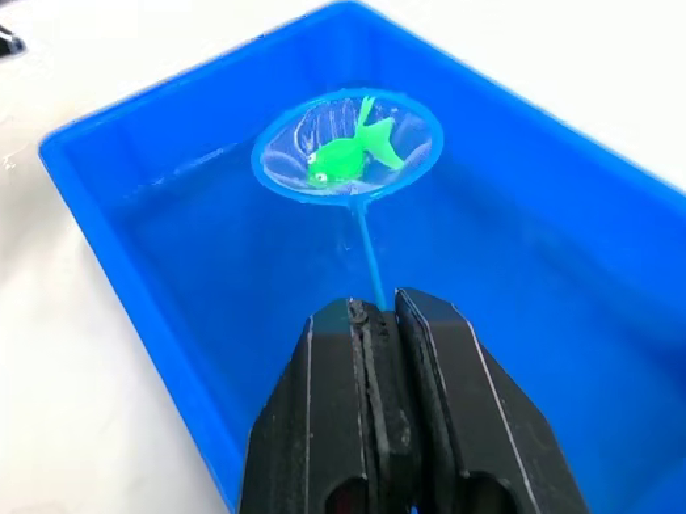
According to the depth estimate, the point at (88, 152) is 11.1in from the camera.
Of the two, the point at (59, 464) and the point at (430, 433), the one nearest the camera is the point at (430, 433).
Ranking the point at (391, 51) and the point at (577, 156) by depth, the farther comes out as the point at (391, 51).
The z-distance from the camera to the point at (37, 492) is 9.2in.
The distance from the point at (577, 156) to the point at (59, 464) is 10.9in.
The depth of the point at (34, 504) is 9.0in.
